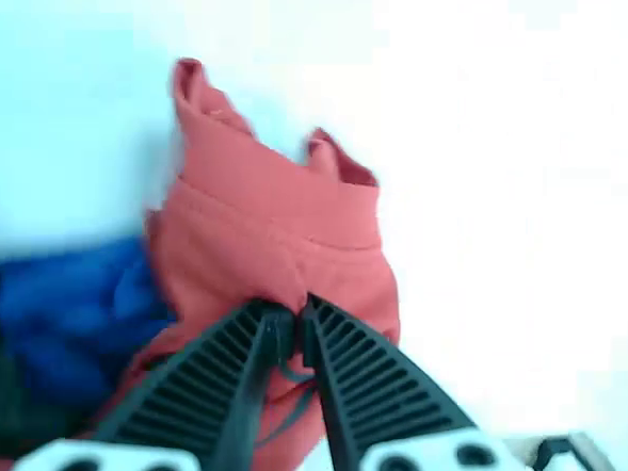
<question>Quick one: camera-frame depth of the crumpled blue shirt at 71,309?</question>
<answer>That's 21.9 cm.</answer>
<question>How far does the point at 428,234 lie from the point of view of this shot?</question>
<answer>About 22.0 cm from the camera.</answer>
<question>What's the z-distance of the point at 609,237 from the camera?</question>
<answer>I'd estimate 21.6 cm.</answer>
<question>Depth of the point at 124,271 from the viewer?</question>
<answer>Roughly 21.6 cm from the viewpoint.</answer>
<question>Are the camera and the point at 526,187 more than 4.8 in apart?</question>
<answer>yes</answer>
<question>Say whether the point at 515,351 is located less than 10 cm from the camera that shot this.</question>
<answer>no</answer>
